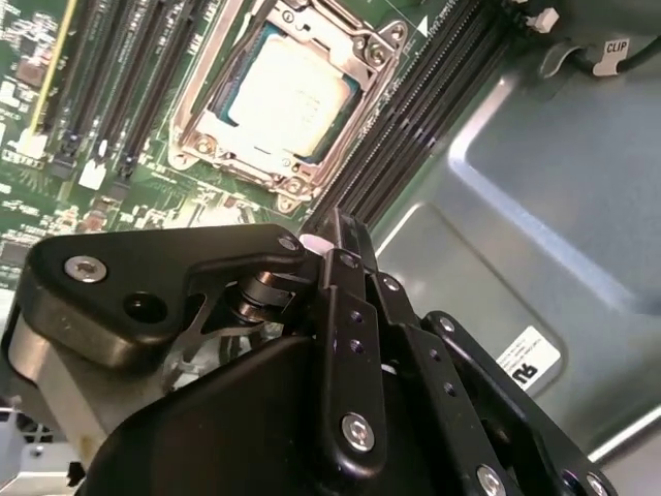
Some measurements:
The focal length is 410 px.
> what depth is the surface at [644, 39] at
Close to 15.6 centimeters.
> Give me the range from the camera to the CPU socket at [284, 98].
Estimated at 17.0 centimeters.
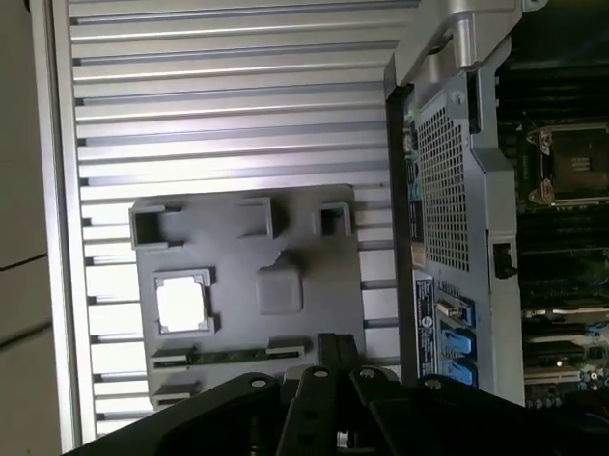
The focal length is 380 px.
> what depth is the cpu at [181, 301] at
Close to 36.1 centimeters.
> Give me the range from the camera to the surface at [299, 71].
Estimated at 37.8 centimeters.
